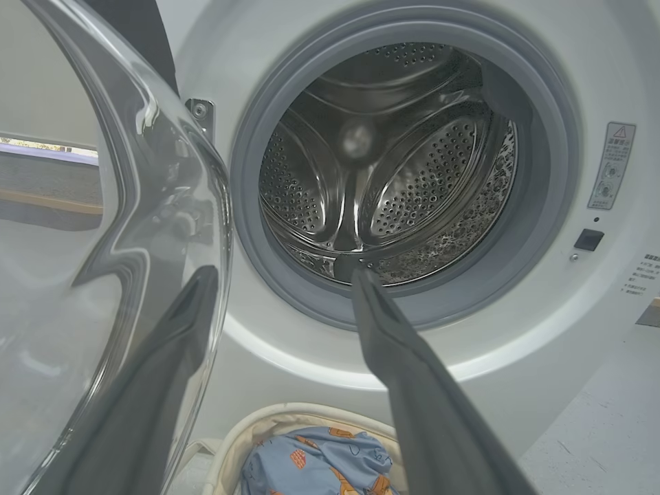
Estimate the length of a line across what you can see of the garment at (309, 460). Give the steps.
Actual size ≈ 16.9 cm
Edge pixels: (245, 460), (391, 460)
Size in the image = 391 - 245 = 146 px
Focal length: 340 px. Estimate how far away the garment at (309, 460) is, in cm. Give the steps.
Depth = focal length * actual size / size in the image = 340 * 16.9 / 146 = 39.4 cm
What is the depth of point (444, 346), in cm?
42.0
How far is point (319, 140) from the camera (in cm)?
68.3
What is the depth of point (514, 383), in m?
0.413
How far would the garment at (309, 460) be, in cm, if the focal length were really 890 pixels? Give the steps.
Depth = focal length * actual size / size in the image = 890 * 16.9 / 146 = 103.0 cm
